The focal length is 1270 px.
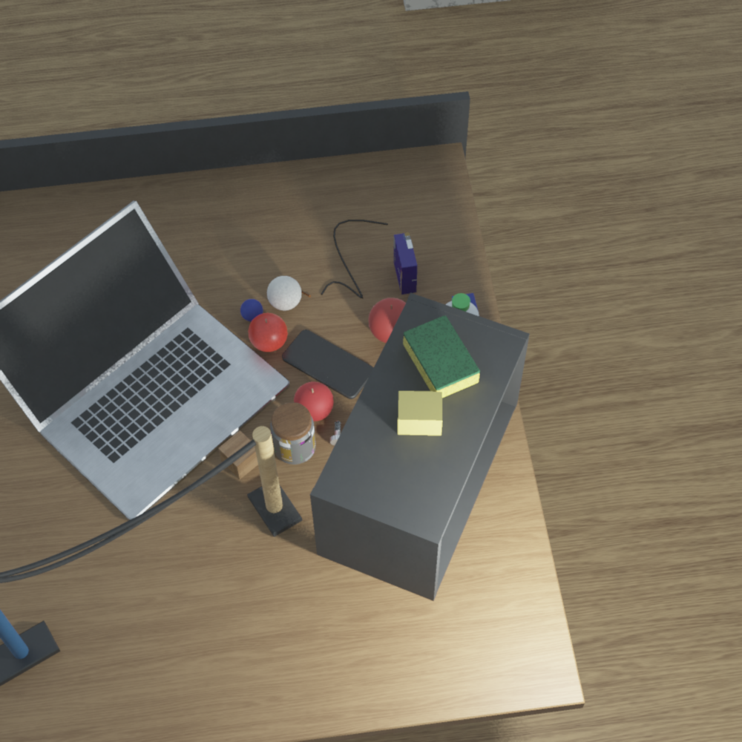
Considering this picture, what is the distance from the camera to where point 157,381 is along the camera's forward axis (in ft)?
7.112

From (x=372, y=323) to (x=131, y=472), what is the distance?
18.69 inches

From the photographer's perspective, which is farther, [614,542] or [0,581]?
[614,542]

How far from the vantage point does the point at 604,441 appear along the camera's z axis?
2.847 meters

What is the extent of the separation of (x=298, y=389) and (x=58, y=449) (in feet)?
1.338

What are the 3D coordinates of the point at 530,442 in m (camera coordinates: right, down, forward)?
(0.358, 0.160, 2.848)

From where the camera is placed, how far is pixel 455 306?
6.845ft

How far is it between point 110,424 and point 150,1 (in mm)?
1864

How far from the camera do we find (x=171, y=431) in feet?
6.950

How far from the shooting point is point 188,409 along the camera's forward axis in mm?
2140

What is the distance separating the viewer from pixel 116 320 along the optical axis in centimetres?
216.4

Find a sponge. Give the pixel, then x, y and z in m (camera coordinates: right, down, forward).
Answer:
(441, 356), at (0.105, -0.022, 1.906)

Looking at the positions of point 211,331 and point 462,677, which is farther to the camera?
point 211,331

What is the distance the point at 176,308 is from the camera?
2228 millimetres

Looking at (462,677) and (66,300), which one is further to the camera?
(66,300)

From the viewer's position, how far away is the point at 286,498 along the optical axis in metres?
2.048

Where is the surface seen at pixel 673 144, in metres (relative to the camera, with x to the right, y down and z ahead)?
(0.784, -0.588, 3.297)

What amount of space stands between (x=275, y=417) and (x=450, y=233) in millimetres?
539

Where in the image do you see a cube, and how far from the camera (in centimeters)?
(245, 461), 205.3 centimeters
